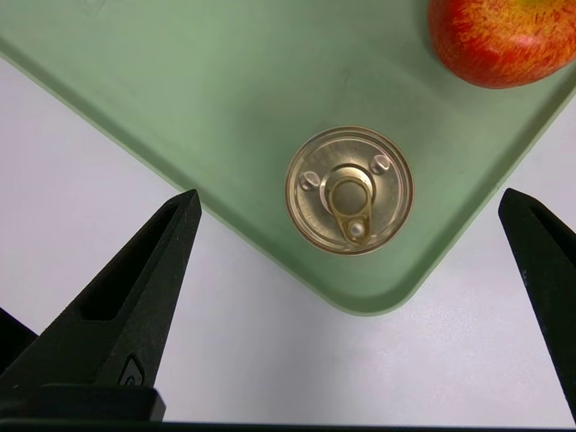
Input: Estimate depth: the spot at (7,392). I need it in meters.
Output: About 0.061 m.
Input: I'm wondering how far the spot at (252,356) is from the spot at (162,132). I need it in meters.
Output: It comes to 0.150 m.
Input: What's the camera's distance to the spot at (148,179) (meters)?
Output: 0.247 m from the camera.
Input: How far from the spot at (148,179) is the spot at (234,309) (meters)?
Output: Best guess: 0.097 m.
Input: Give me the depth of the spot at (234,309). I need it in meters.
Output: It's 0.248 m away.
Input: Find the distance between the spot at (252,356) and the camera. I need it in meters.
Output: 0.249 m, roughly.
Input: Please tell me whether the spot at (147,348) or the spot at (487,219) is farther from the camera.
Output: The more distant is the spot at (487,219).
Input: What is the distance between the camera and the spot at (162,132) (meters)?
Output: Estimated at 0.243 m.
